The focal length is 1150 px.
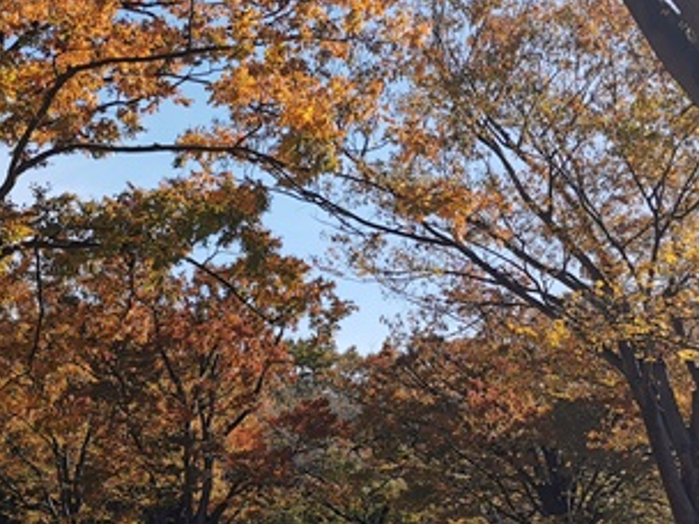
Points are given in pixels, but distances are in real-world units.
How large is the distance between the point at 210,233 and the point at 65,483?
2362 centimetres

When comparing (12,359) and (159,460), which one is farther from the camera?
(159,460)

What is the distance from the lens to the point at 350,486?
1317 inches

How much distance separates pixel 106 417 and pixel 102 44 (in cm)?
1809

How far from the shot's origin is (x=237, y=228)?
12.4 meters

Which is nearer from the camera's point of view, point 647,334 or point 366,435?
point 647,334

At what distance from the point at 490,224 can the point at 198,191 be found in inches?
202

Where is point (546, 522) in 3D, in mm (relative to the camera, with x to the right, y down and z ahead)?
(4953, 6679, 30522)

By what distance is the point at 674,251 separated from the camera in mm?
14987

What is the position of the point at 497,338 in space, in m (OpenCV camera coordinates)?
(2.68, 1.41, 21.68)

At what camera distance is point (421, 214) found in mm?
13175

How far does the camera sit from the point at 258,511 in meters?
33.1

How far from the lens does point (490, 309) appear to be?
18.5m

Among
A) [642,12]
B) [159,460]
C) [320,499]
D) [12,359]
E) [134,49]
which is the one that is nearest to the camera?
[642,12]

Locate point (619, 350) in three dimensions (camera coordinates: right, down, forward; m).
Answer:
(3.65, 1.20, 16.34)

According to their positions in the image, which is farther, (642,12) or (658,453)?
(658,453)

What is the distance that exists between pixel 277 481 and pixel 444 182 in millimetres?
15830

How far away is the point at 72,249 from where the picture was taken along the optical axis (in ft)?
40.8

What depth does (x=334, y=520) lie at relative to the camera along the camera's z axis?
33.9m

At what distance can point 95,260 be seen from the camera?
42.1ft

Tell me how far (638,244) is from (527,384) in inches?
166

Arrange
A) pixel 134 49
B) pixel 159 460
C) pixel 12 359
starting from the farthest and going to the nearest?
pixel 159 460 → pixel 12 359 → pixel 134 49

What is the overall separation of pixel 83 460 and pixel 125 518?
2.69m
